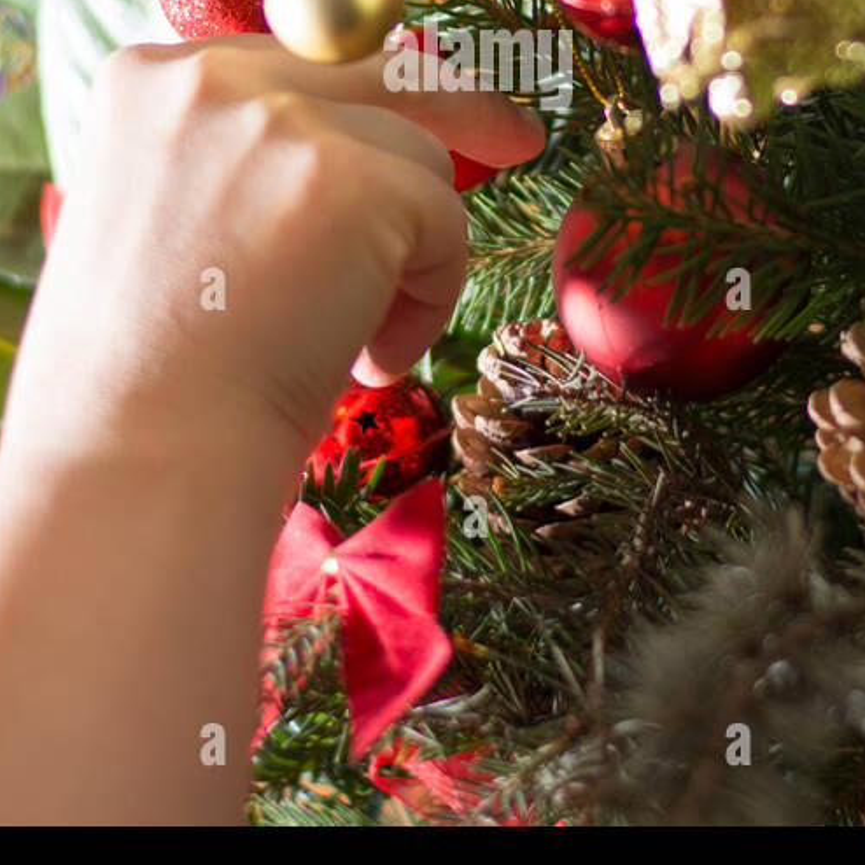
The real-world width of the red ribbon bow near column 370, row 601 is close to 2 inches.
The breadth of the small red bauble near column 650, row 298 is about 2 inches.
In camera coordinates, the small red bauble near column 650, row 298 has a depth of 18 inches.
